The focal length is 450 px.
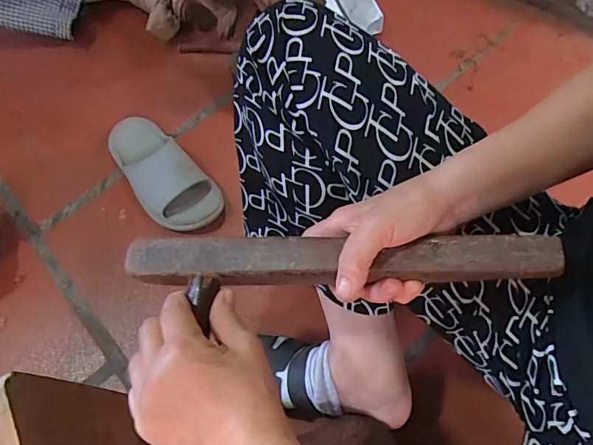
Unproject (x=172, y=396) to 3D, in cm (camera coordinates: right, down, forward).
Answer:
(-7.4, 10.3, 26.6)

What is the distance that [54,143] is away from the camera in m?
0.802

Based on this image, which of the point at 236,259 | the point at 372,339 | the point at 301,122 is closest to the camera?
the point at 236,259

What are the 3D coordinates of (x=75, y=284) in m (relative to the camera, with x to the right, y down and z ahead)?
(-0.319, 0.090, 0.651)

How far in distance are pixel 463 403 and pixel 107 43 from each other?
32.31 inches

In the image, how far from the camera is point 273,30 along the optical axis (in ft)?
1.281

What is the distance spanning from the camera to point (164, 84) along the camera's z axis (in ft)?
2.610

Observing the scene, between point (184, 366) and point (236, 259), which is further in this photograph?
point (236, 259)

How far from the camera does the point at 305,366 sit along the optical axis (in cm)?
49.5

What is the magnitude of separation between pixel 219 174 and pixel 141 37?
1.012 ft

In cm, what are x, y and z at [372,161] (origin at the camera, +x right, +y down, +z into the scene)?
(6.3, -5.0, 37.2)

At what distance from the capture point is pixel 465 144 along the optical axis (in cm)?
38.9

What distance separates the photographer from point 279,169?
410 mm

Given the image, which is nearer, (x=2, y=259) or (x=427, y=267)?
(x=427, y=267)

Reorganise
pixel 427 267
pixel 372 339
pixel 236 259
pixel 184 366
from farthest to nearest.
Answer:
pixel 372 339
pixel 236 259
pixel 427 267
pixel 184 366

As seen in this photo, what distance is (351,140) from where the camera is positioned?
0.371 m

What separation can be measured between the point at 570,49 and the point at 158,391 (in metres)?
0.870

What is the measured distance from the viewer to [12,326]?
2.055 feet

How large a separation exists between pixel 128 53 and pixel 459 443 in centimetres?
77.7

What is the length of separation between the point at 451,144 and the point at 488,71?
0.489 metres

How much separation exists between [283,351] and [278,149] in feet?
0.834

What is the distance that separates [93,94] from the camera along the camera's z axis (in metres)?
0.785
